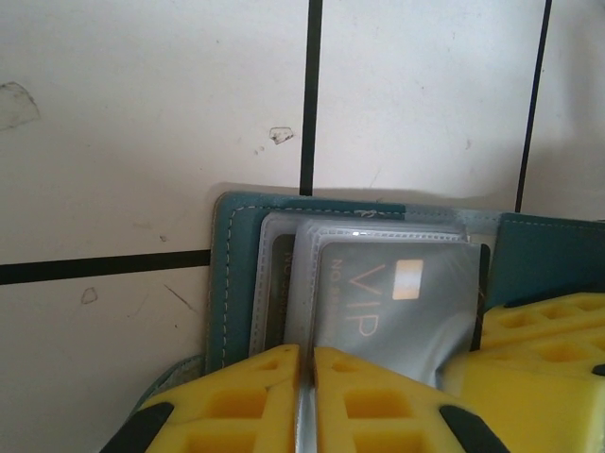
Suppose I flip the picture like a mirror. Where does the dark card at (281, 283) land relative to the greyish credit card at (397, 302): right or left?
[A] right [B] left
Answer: A
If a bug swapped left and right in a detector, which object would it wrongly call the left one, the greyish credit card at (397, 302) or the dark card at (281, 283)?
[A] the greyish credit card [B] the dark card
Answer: A
